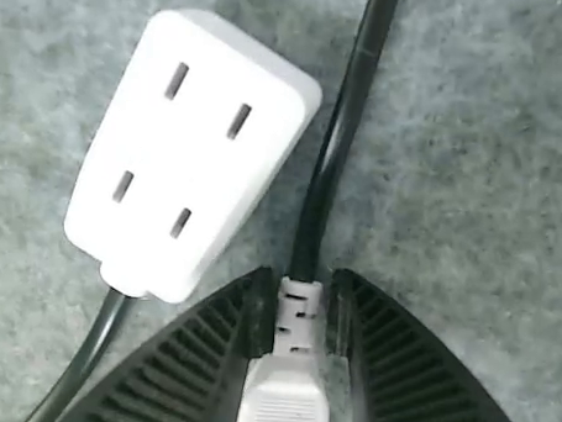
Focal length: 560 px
Prompt: Quick one: how much further out is pixel (92, 370) than the white outlet block at pixel (192, 154)?
Response: Roughly 4.5cm.

Prompt: Depth of pixel (324, 277) from the viewer?
Response: Roughly 14.4cm.

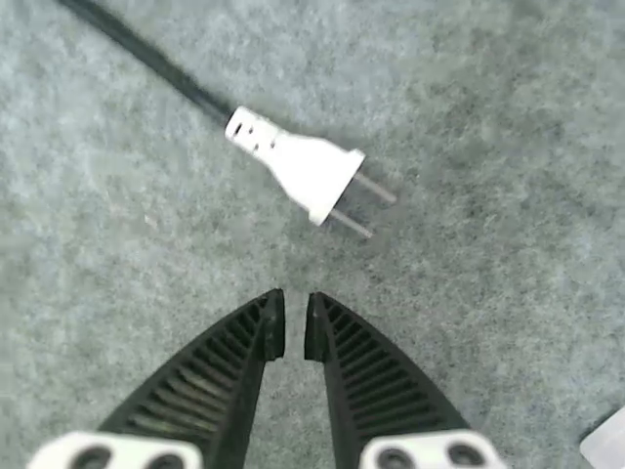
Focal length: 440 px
Prompt: Depth of the white plug at pixel (304, 169) from the viewer?
Response: Roughly 12.7cm.

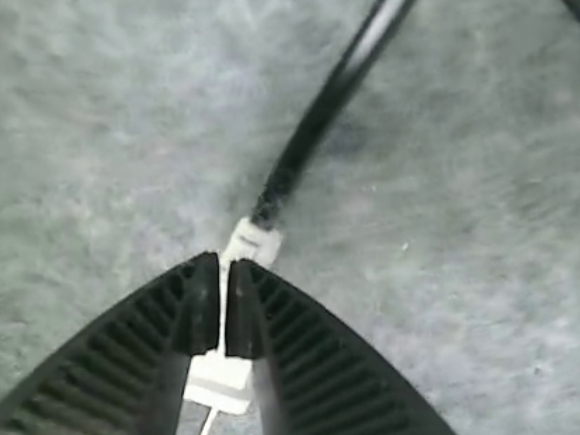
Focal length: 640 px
Prompt: Depth of the grey mat at pixel (91, 148) from the viewer?
Response: Roughly 13.9cm.

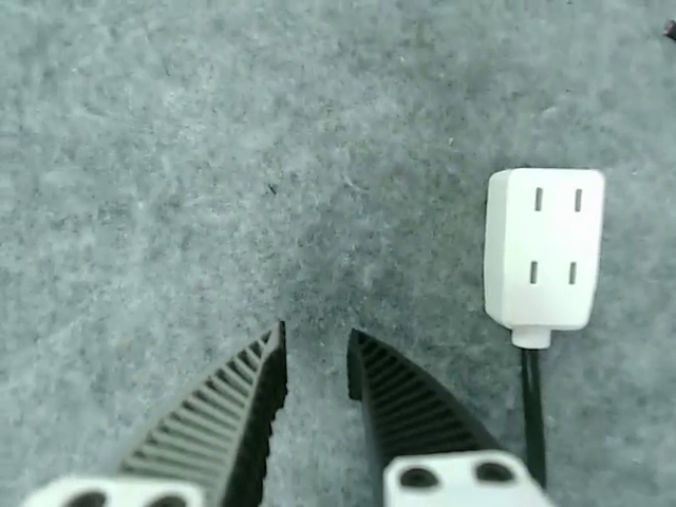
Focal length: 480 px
Prompt: Depth of the outlet block at pixel (545, 248) from the viewer?
Response: Roughly 13.2cm.

